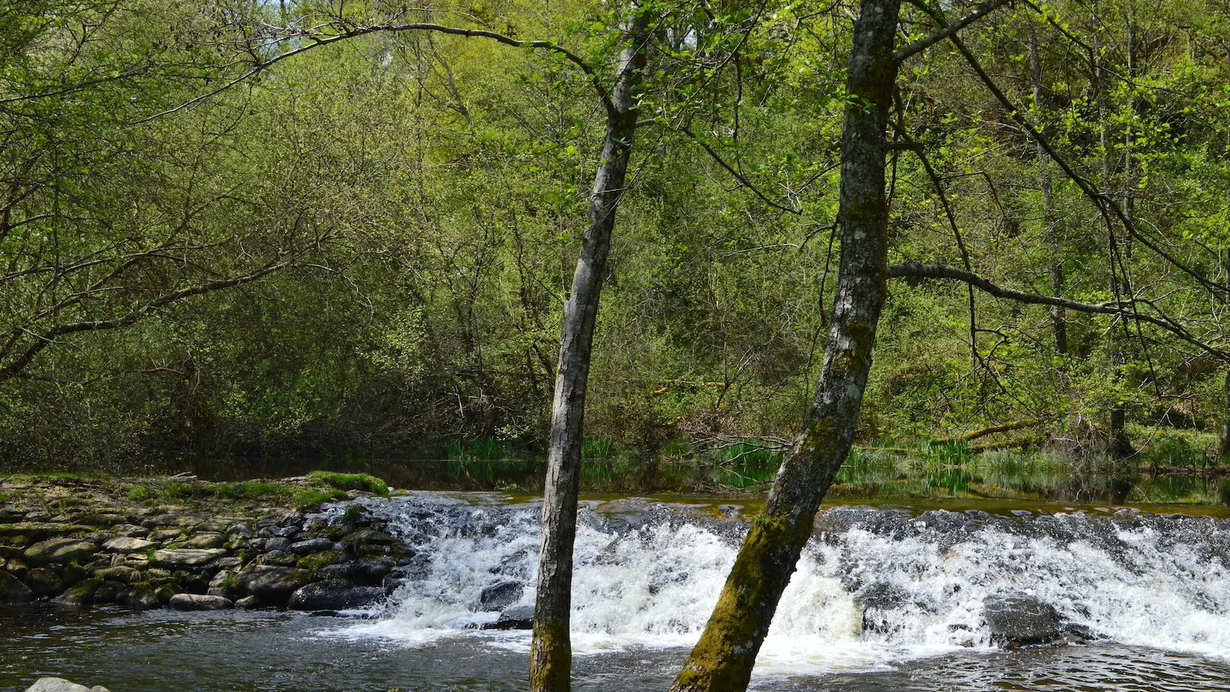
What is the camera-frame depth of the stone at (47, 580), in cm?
1024.2
